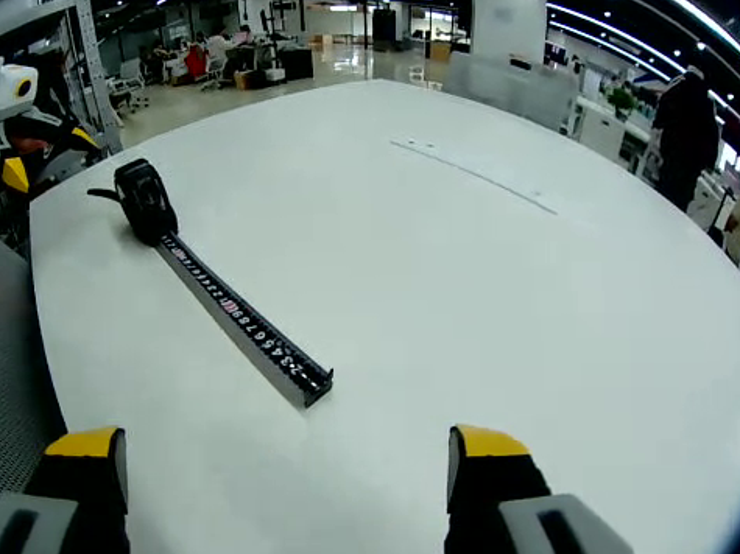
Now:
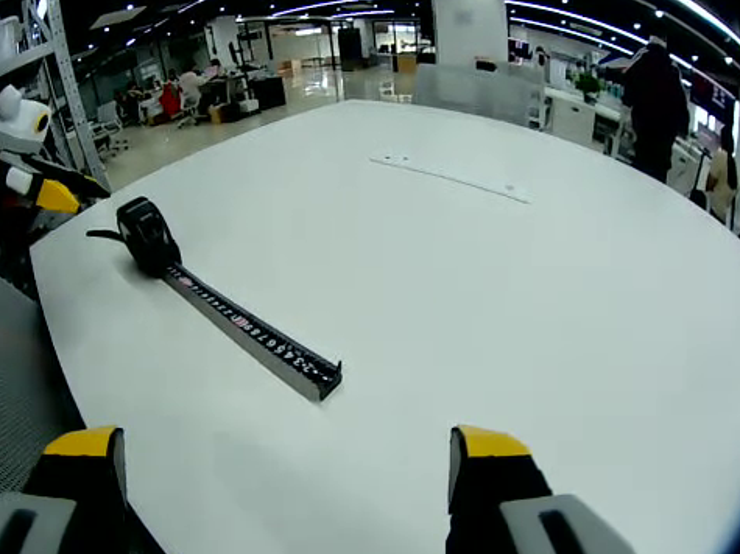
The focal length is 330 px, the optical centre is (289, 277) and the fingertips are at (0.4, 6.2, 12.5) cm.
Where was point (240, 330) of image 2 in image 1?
[228, 316]
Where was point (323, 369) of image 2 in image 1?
[313, 374]
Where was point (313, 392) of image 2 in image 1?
[299, 399]
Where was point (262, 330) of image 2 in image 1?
[252, 319]
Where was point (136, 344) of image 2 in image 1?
[120, 318]
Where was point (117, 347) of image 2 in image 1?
[101, 319]
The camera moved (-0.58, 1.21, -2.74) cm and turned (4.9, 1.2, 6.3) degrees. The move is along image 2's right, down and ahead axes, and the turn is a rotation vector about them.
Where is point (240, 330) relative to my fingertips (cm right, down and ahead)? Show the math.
Match in image 1: (228, 316)
Lens distortion: small
Corrected for the turn = (228, 316) rotated by (-4.9, -1.2, -6.3) degrees = (226, 352)
Parallax in y = 352 - 330 = 22 px
Pixels from centre = 352 - 277 = 75 px
Depth = (focal length · move down - pixels from centre · move ahead) / parallax = (330 · 1.21 - 75 · (-2.74)) / 22 = (399.3 - (-205.5)) / 22 = 604.8 / 22 = 27.5 cm
Right of the camera = (x - centre x) · depth / focal length = (240 - 289) · 27.5 / 330 = -4.1 cm
Down from the camera = (y - centre y) · depth / focal length = (330 - 277) · 27.5 / 330 = 4.4 cm
Offset = (right, down, depth) - fingertips = (-4.1, 4.4, 27.5) - (0.4, 6.2, 12.5) = (-4.5, -1.8, 15.0) cm
Between the fingers? no
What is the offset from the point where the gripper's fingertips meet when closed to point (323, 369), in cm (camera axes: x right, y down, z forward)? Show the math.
Match in image 1: (313, 374)
Lens distortion: small
Corrected for the turn = (313, 374) rotated by (-4.9, -1.2, -6.3) degrees = (319, 402)
Parallax in y = 402 - 369 = 33 px
Pixels from centre = 402 - 277 = 125 px
Depth = (focal length · move down - pixels from centre · move ahead) / parallax = (330 · 1.21 - 125 · (-2.74)) / 33 = (399.3 - (-342.5)) / 33 = 741.8 / 33 = 22.5 cm
Right of the camera ≈ 2.4 cm
Down from the camera ≈ 6.5 cm
Offset = (right, down, depth) - fingertips = (2.4, 6.5, 22.5) - (0.4, 6.2, 12.5) = (2.0, 0.3, 10.0) cm
Between the fingers? no
